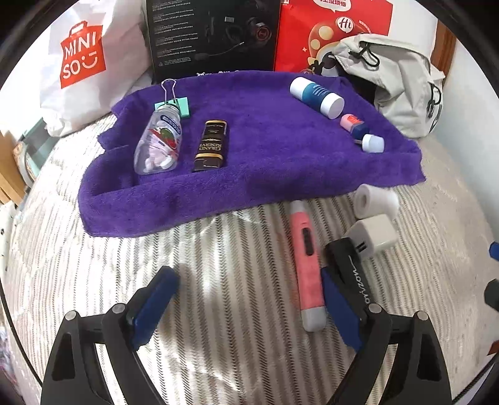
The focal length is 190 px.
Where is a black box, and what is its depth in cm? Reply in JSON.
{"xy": [210, 146], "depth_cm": 15.6}
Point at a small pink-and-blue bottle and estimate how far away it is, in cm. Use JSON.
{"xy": [362, 131], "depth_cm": 18.3}
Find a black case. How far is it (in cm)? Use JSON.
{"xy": [346, 268], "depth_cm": 10.9}
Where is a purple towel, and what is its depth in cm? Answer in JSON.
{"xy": [256, 162], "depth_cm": 11.7}
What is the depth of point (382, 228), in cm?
10.8
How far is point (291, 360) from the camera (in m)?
0.09
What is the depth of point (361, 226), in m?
0.11
